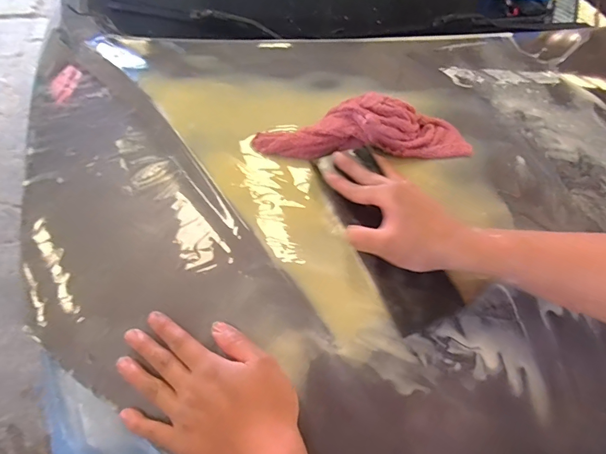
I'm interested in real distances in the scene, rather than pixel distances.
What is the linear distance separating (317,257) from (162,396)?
0.197 meters

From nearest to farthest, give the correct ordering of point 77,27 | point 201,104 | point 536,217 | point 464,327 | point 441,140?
point 464,327 < point 536,217 < point 441,140 < point 201,104 < point 77,27

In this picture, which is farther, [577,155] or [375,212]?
[577,155]

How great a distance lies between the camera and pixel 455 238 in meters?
0.376

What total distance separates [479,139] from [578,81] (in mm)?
1040

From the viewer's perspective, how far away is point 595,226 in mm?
476

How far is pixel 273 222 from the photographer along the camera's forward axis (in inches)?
18.23

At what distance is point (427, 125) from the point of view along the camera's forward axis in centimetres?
56.1

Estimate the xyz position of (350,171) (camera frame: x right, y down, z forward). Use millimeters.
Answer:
(56, -64, 464)

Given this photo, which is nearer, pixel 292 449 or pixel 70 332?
pixel 292 449

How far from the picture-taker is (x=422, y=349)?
1.302 ft

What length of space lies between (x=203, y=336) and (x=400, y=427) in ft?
0.688

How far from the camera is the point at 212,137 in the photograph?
1.843 ft

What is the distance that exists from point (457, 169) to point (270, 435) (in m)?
0.387

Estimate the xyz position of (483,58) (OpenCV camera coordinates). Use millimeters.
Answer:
(341, -318, 731)

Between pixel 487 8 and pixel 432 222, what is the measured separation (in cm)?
79.3

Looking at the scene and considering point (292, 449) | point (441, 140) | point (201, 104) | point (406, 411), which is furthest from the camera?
point (201, 104)

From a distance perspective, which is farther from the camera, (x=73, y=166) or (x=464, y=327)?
(x=73, y=166)

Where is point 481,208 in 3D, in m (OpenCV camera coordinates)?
(0.227, -0.023, 0.491)

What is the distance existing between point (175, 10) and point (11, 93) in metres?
2.135

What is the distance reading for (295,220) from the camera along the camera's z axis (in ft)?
1.534

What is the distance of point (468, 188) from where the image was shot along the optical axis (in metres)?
0.507

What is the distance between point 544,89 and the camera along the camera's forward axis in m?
0.635
